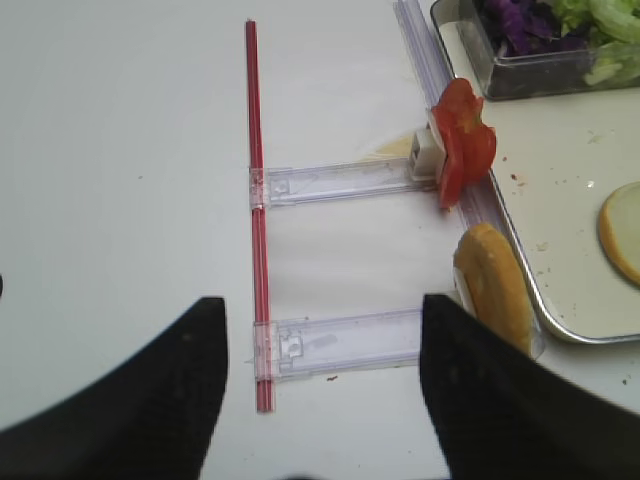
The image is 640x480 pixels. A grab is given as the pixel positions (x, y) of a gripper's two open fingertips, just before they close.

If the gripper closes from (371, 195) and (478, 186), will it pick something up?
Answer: No

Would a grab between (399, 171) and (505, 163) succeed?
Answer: Yes

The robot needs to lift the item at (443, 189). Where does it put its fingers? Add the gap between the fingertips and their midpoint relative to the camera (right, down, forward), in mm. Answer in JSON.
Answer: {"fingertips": [[398, 141], [502, 159]], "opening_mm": 81, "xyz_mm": [101, -52, 388]}

